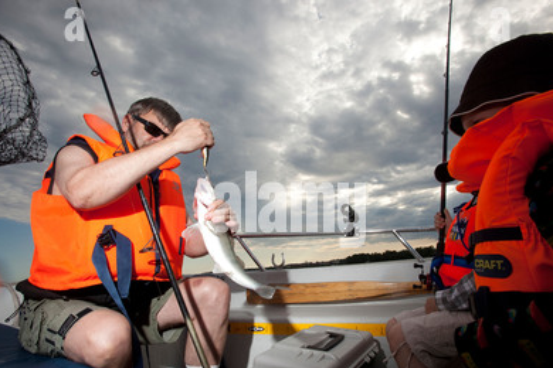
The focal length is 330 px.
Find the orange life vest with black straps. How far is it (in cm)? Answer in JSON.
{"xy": [122, 214], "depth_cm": 110.0}
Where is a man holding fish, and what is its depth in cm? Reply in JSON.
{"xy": [105, 222], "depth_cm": 105.8}
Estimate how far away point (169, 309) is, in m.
1.171
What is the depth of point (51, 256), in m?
1.004
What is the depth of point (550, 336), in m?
0.623
